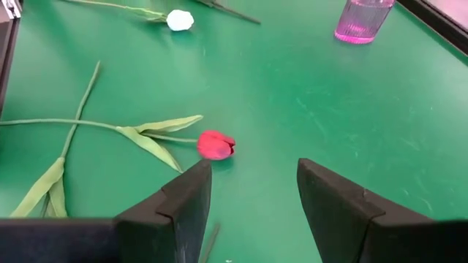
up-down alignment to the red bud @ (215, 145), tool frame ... 58 mm down
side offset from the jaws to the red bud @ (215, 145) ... 31 mm to the left
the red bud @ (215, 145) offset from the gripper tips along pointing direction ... 157 mm
